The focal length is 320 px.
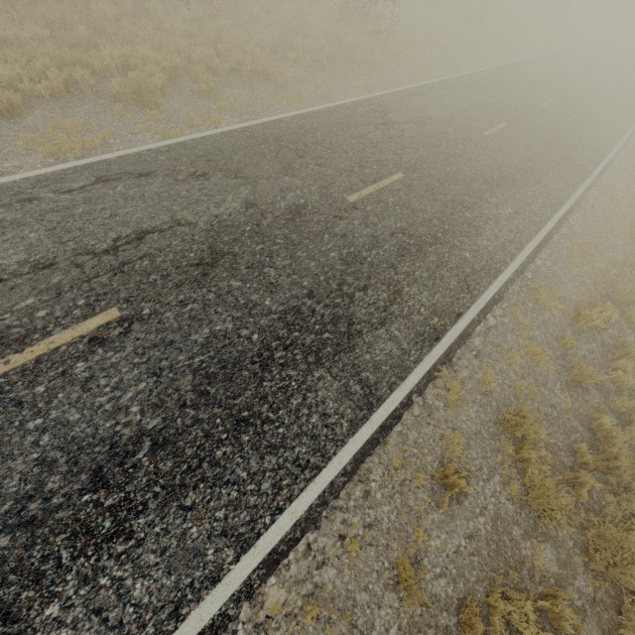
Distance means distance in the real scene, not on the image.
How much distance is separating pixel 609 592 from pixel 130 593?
6074 millimetres

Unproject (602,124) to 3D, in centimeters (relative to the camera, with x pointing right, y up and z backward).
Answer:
(1355, 916, -1508)

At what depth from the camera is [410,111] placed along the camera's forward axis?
10.9 metres

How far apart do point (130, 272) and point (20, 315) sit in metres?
1.44

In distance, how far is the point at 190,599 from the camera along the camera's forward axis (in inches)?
126

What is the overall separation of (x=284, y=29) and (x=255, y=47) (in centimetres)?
186

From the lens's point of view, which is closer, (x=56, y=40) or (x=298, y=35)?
(x=56, y=40)

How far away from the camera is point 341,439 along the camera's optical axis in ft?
14.5

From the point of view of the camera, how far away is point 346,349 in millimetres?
5160

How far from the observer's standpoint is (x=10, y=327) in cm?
413

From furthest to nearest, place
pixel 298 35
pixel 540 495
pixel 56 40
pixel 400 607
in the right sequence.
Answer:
pixel 298 35 → pixel 56 40 → pixel 540 495 → pixel 400 607

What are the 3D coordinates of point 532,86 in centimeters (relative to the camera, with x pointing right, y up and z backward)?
(1064, 1143, -1573)

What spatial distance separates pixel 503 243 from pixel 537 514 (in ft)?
19.4

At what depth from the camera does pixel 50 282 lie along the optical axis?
15.1ft

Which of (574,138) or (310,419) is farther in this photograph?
(574,138)

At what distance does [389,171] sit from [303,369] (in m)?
6.21

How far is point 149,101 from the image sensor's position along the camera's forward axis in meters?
7.90

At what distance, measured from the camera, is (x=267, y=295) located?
533 cm

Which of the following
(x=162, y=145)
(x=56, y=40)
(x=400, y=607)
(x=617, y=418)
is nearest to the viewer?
(x=400, y=607)

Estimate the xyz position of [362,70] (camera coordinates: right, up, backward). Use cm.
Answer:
(175, 957, -1233)

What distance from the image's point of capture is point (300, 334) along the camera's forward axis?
5082 millimetres

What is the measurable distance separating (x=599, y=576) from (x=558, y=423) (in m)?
2.12

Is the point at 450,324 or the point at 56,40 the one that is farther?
the point at 56,40
